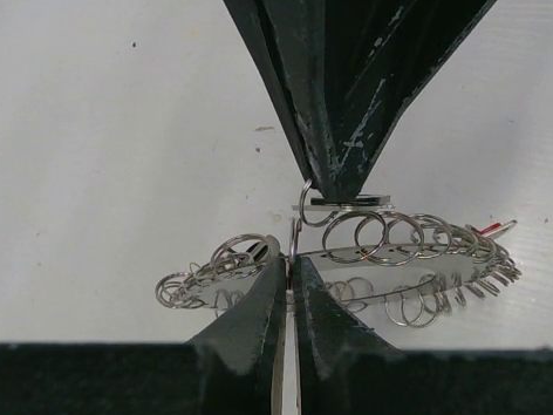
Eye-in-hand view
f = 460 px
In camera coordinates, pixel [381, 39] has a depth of 3.9 inches.
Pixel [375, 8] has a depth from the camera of 3.8 inches.
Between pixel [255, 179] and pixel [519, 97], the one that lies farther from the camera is pixel [255, 179].
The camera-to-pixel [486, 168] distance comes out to 10.7 inches.
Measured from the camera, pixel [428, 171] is 11.2 inches away.
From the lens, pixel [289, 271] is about 5.1 inches away.
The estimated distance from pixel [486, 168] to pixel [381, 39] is 7.9 inches.
